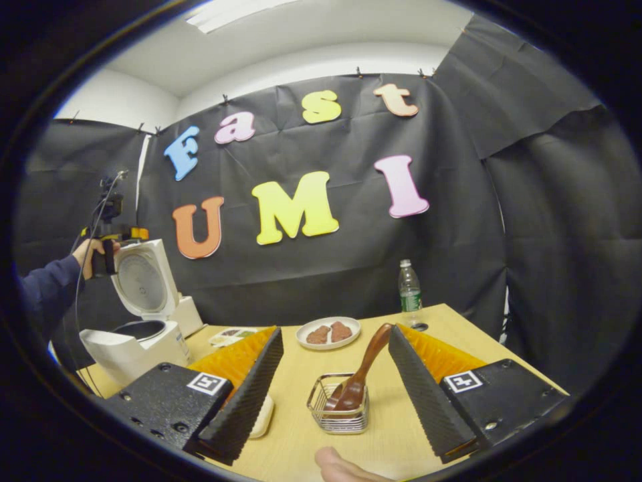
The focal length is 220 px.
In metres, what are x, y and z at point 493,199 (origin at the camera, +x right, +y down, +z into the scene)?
(0.788, -0.226, 0.734)

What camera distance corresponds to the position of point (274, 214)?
3.004 ft

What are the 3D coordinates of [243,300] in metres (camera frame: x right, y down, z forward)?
(-0.351, 0.297, 0.882)

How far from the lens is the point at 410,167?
0.825 meters

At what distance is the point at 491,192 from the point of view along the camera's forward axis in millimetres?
737

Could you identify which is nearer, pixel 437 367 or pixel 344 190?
pixel 437 367

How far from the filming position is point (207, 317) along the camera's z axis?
2.863 feet

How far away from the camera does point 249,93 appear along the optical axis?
93.2 cm

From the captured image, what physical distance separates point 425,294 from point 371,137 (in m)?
0.832

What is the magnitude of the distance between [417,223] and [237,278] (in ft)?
2.691

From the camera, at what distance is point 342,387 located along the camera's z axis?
0.825 feet

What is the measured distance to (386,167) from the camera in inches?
33.38

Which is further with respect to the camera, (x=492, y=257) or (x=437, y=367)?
(x=492, y=257)

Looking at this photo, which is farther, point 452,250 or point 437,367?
point 452,250

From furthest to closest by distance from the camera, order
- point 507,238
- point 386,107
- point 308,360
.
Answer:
1. point 386,107
2. point 507,238
3. point 308,360

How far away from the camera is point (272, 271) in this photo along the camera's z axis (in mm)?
885

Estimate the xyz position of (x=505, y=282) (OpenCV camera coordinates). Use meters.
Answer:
(0.875, 0.220, 0.722)

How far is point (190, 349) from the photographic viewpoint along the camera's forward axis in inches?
21.69

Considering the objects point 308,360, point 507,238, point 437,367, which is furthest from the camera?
point 507,238

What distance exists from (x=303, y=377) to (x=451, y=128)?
126.9 centimetres

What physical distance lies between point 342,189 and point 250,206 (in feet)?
1.334

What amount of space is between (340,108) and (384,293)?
1035 millimetres

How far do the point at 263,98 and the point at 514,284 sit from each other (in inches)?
65.91
